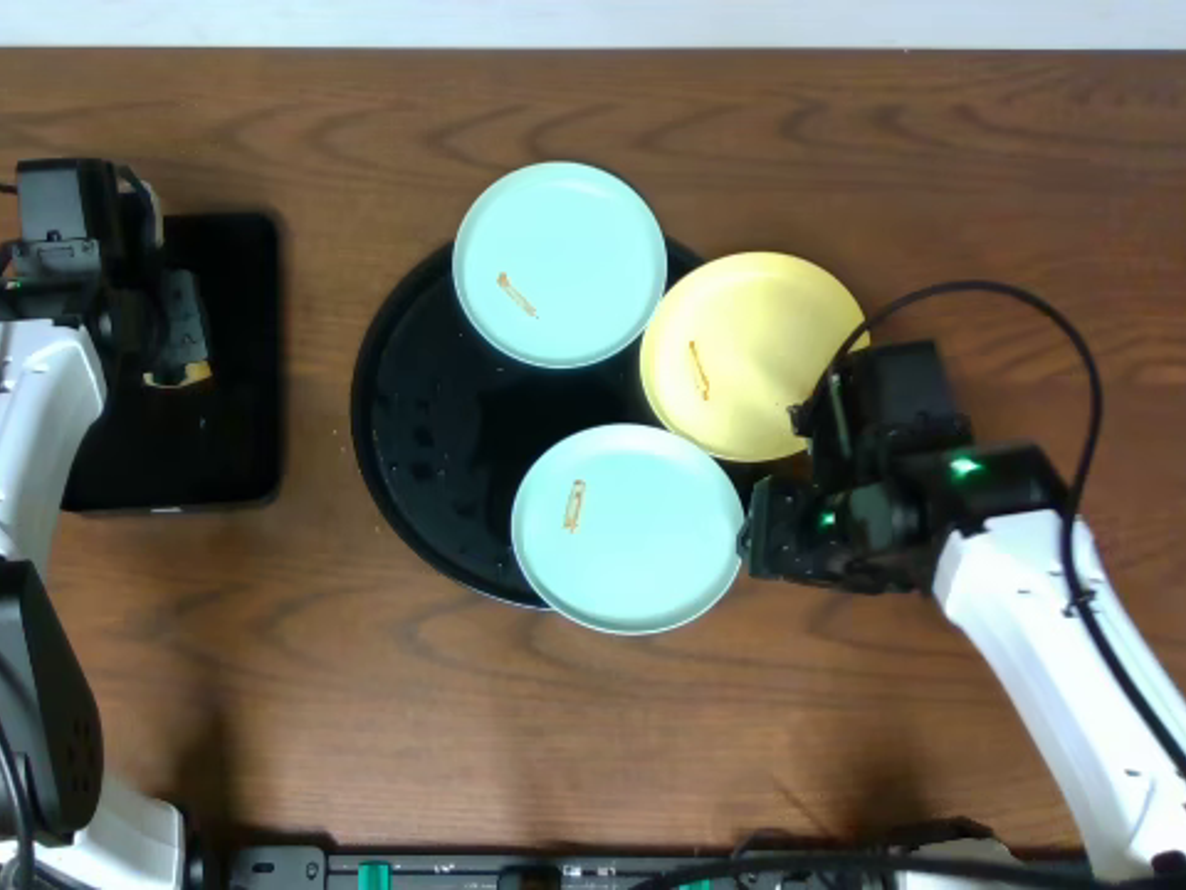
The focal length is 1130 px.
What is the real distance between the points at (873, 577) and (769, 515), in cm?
8.1
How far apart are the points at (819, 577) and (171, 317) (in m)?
0.469
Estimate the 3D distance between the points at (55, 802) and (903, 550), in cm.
43.1
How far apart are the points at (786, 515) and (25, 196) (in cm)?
50.8
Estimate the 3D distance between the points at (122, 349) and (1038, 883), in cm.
56.8
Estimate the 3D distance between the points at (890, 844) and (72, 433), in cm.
53.5
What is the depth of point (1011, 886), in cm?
58.6
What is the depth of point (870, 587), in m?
0.736
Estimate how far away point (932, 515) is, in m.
0.554
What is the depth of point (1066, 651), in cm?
48.6
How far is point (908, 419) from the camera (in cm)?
62.7
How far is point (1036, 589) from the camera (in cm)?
51.0
